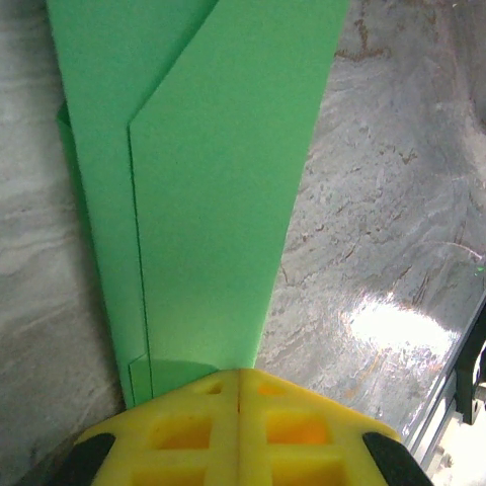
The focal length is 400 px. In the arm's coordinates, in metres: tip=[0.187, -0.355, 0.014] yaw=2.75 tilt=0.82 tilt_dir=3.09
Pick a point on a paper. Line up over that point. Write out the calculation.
Paper: pixel (206, 203)
Where the gripper would land: (226, 388)
Offset right in the picture ≈ -0.012 m
Offset up in the picture ≈ 0.046 m
Picture right, in the arm's axes = (cos(yaw), sin(yaw)) = (cos(2.75), sin(2.75)) = (-0.924, 0.382)
Picture up, in the arm's axes = (-sin(yaw), cos(yaw)) = (-0.382, -0.924)
Move = offset right × picture right + offset up × picture up = -0.012 × (-0.924, 0.382) + 0.046 × (-0.382, -0.924) = (-0.006, -0.047) m
Goal = tip + move = (0.187, -0.355) + (-0.006, -0.047) = (0.181, -0.402) m
Distance to move = √((-0.006)² + (-0.047)²) = 0.047 m
Already lined up (within 0.02 m)? 0.047 ≥ 0.02, so no
